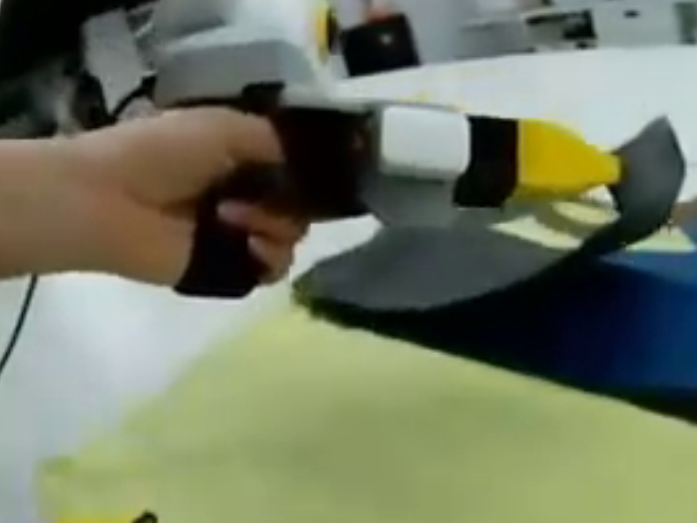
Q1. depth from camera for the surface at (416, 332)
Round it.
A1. about 33 cm

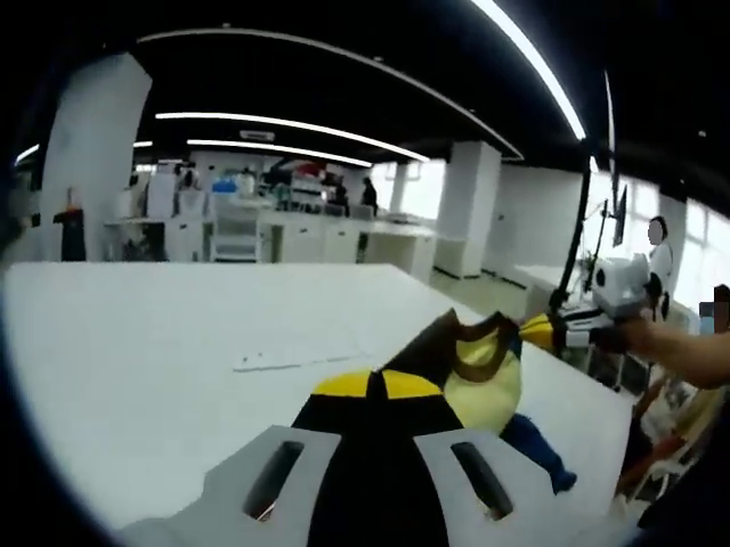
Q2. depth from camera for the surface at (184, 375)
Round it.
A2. about 28 cm

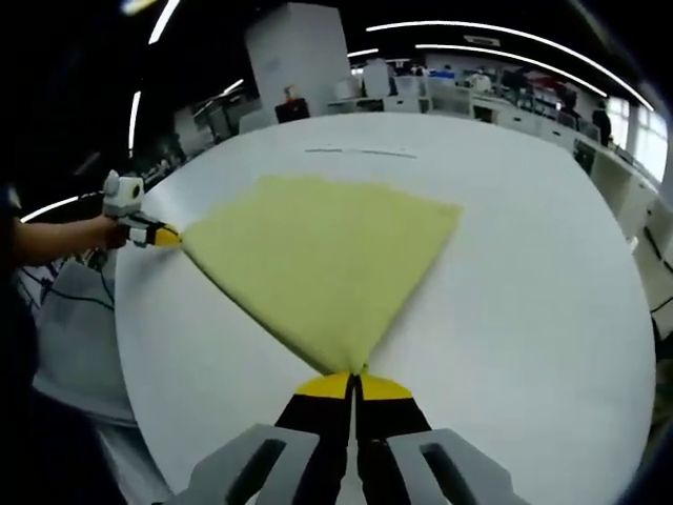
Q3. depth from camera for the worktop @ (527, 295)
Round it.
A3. about 14 cm

